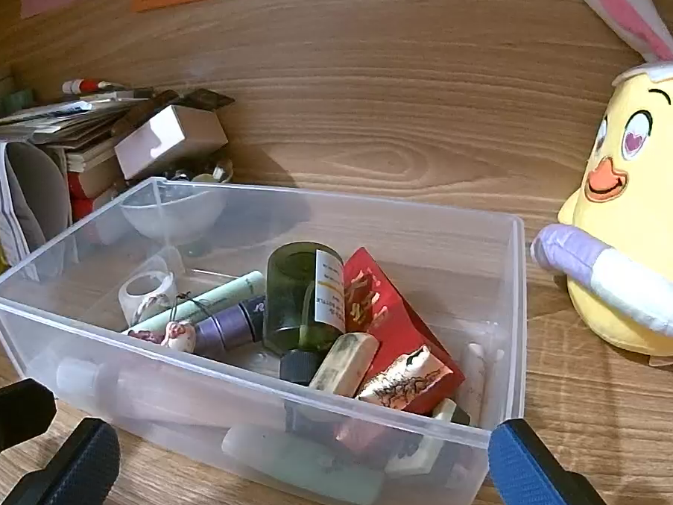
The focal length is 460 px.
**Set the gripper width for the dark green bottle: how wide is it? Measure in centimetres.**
3.7 cm

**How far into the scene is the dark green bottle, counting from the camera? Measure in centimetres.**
It's roughly 21.4 cm from the lens.

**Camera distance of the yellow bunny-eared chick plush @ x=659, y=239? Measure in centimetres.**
17.3 cm, roughly.

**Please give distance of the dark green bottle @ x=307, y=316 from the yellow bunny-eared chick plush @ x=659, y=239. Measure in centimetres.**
Roughly 18.0 cm.

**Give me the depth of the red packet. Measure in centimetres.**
That's 17.6 cm.

